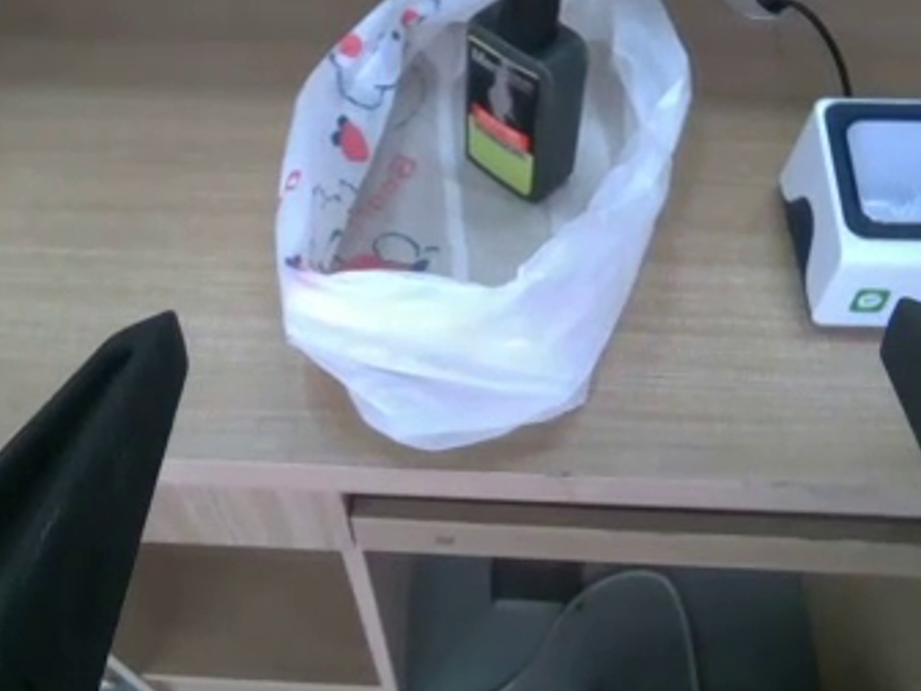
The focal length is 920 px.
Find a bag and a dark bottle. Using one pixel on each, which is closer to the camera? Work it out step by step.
Bag: at (456, 286), depth ≈ 38.4 cm
Dark bottle: at (522, 53), depth ≈ 47.0 cm
Compare the depths: 38.4 < 47.0
Answer: bag
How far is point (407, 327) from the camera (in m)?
0.397
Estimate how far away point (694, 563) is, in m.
0.565
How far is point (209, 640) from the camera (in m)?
0.994
